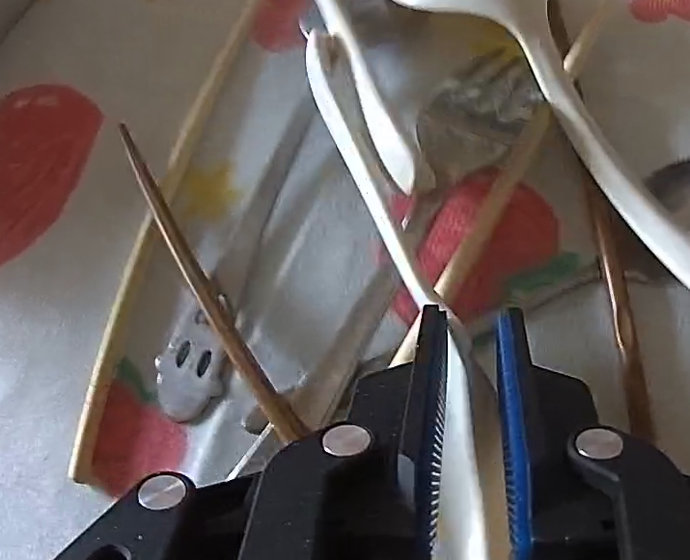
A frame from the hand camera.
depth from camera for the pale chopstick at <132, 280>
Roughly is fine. roughly 0.17 m
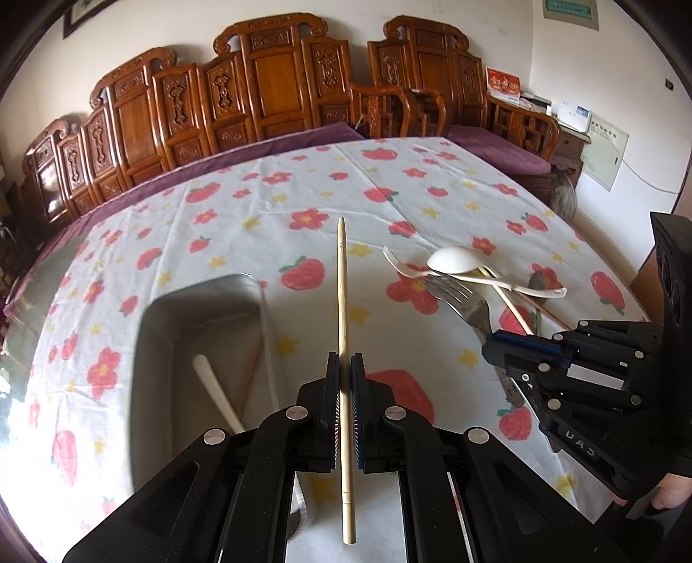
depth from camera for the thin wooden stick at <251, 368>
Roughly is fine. roughly 0.22 m
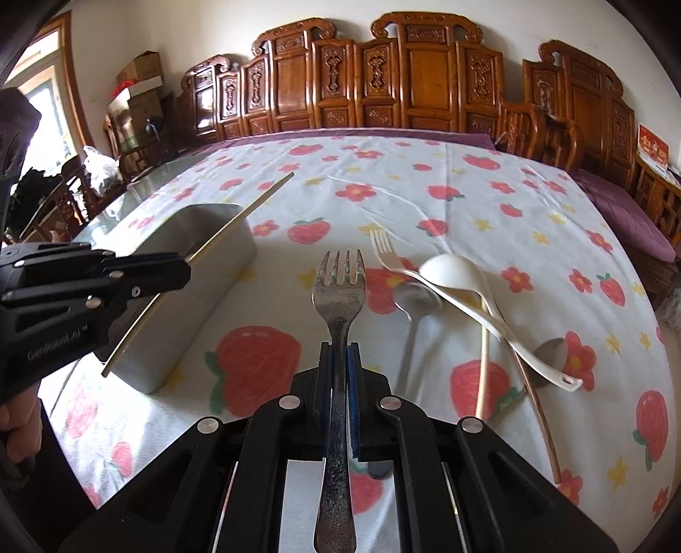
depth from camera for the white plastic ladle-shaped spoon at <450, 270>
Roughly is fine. roughly 0.20 m
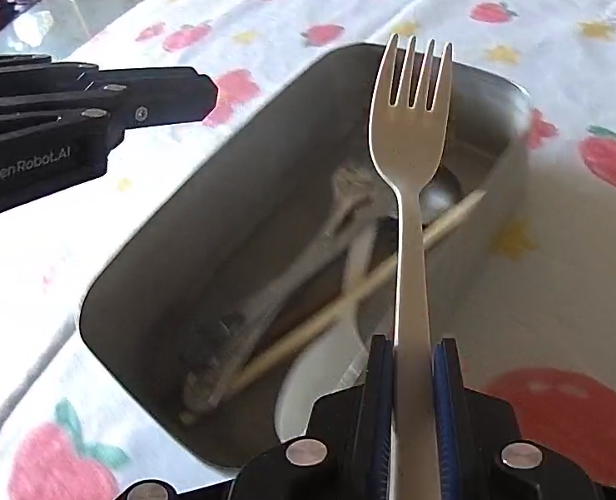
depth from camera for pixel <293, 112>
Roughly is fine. roughly 0.27 m
